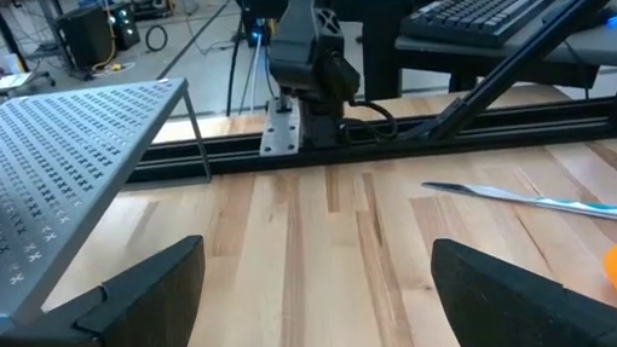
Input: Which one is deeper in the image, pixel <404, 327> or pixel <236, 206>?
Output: Pixel <236, 206>.
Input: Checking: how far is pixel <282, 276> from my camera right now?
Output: About 0.352 m.
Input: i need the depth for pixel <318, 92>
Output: About 0.447 m.
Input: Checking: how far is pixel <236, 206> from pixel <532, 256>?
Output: About 0.295 m.
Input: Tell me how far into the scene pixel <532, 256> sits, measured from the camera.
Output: About 0.345 m.
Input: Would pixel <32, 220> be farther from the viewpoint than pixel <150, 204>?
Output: No.
